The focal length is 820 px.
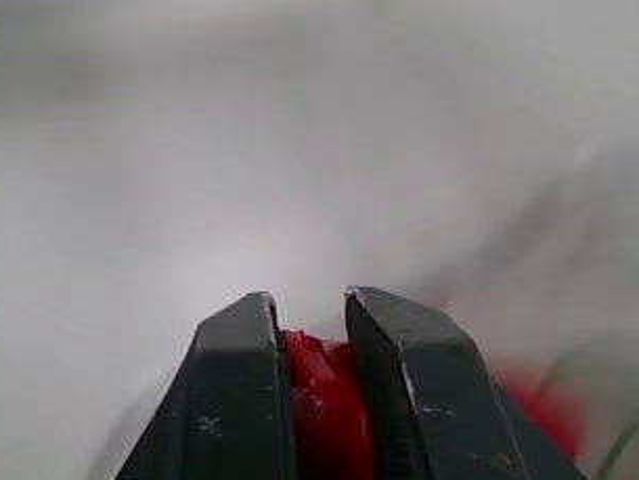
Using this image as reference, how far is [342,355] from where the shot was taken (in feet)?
0.286

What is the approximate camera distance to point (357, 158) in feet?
0.741

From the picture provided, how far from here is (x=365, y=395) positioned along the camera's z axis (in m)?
0.082

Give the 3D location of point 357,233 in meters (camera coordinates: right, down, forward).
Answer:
(0.009, -0.002, 0.217)

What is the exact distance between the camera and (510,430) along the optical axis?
6.8cm

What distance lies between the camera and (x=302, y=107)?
23.2 cm

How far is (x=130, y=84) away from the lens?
23.7 cm

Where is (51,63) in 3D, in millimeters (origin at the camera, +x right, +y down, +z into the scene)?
(-81, -53, 241)

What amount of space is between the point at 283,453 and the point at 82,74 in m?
0.199

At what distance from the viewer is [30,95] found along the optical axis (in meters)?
0.237

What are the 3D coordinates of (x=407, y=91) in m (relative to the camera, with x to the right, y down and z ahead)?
(0.024, -0.041, 0.234)

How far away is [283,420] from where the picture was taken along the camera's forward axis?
67mm

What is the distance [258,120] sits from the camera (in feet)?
0.759
